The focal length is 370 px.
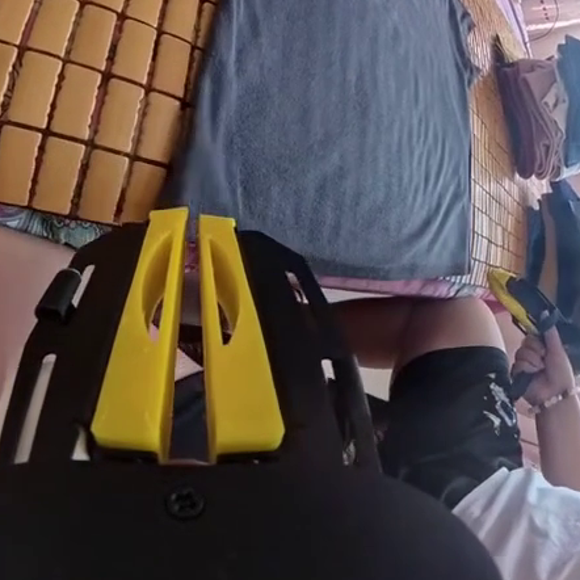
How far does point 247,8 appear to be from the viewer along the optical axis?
18.8 centimetres

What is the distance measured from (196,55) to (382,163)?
0.193 meters

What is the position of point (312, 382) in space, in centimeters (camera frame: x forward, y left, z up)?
(7.7, -0.5, -1.9)

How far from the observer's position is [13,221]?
139mm

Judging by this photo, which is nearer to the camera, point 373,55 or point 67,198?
point 67,198

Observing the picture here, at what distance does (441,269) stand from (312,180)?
9.21 inches

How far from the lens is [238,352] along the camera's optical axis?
79mm

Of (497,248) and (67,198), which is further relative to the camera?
(497,248)

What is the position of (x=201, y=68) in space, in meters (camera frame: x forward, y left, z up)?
(0.173, 0.045, 0.120)

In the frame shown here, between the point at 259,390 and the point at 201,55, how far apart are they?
18.4cm

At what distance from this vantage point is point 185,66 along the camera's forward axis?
16.7cm

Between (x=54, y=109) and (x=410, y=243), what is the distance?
0.321 m

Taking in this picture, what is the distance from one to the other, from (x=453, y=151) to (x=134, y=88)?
402mm

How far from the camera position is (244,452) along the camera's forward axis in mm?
66

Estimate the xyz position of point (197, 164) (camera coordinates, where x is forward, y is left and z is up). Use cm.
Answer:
(17.8, 4.7, 6.4)

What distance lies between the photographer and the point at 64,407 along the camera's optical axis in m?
0.061

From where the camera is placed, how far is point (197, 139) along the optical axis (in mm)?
175

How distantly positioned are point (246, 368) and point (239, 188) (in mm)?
147

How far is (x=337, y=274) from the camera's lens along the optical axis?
29.0 centimetres

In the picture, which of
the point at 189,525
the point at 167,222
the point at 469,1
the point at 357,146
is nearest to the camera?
the point at 189,525

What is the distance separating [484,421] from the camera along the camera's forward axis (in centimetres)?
38.8

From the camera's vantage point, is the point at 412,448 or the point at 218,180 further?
the point at 412,448

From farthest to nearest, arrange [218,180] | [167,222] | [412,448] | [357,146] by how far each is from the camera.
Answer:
[412,448] > [357,146] > [218,180] > [167,222]
